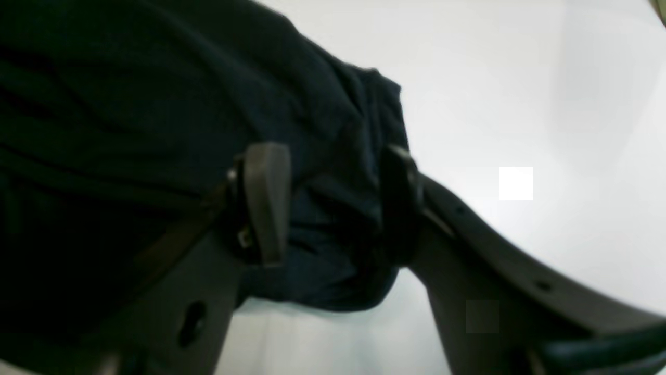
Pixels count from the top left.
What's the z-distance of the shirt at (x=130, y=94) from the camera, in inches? About 5.8 inches from the camera.
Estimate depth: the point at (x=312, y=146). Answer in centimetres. Close to 16.1 centimetres.
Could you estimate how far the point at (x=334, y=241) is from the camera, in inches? The camera is 6.3 inches from the point at (x=334, y=241).
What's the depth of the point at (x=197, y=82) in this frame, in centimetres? I'd say 15.1 centimetres.
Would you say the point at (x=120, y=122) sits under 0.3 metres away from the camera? Yes
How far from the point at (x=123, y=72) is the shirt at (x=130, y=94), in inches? That's roughly 0.5 inches.
